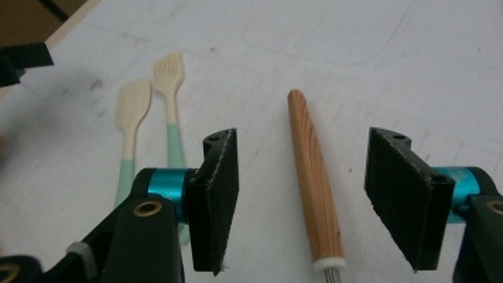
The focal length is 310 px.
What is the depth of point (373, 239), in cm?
16.6
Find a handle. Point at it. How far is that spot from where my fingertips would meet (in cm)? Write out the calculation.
Where the fingertips would meet: pixel (296, 158), depth ≈ 11.2 cm
Handle: pixel (314, 177), depth ≈ 17.7 cm
Forward = object depth − fingertip depth = 17.7 − 11.2 = 6.5 cm
Right of the fingertips ≈ 1.6 cm
Down from the fingertips ≈ 1.5 cm
Total distance = √(forward² + right² + down²) = √(6.5² + 1.6² + 1.5²) = 6.9 cm
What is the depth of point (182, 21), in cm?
36.0
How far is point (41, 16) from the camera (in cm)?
158.7
